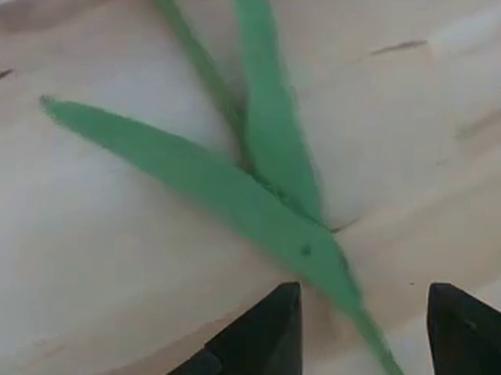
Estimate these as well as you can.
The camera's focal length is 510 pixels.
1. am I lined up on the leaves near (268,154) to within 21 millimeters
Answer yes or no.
No.
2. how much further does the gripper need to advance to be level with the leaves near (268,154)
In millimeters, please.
43 millimeters or so.
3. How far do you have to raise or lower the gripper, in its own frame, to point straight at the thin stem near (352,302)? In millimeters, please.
The gripper should go 26 millimeters down.
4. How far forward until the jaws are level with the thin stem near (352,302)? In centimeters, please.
About 4.9 centimeters.
